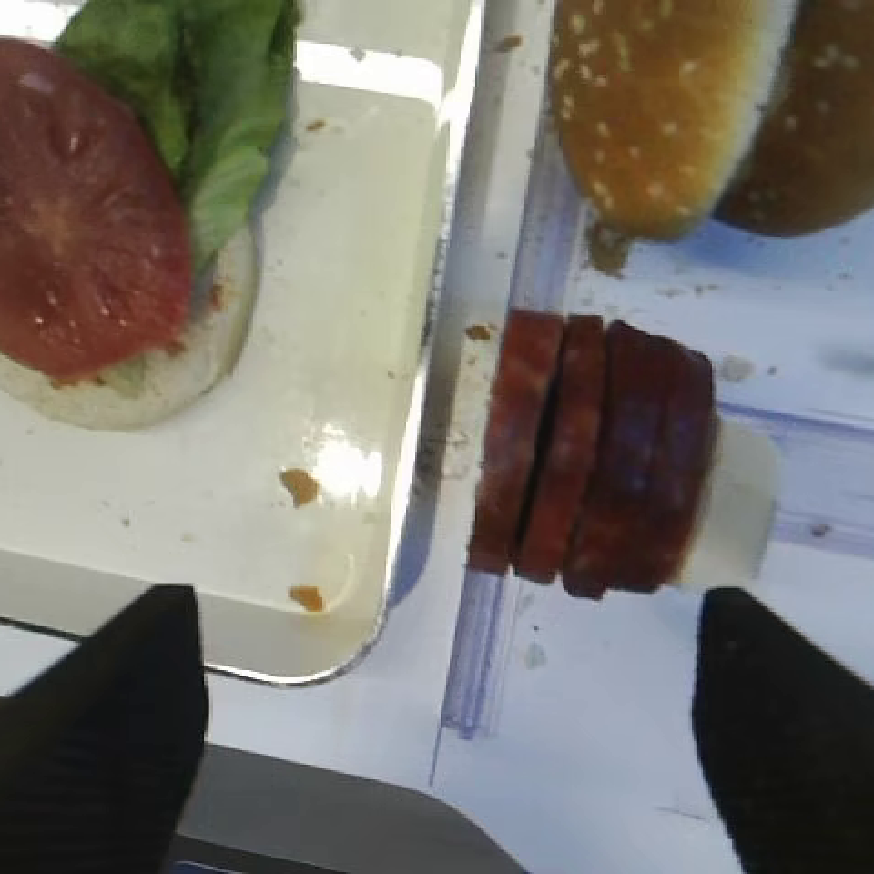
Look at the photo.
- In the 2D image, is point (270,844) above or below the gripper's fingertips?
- below
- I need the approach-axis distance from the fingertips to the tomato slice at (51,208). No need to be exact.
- approximately 12 cm
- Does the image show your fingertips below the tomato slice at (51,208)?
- yes
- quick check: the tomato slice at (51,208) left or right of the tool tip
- left
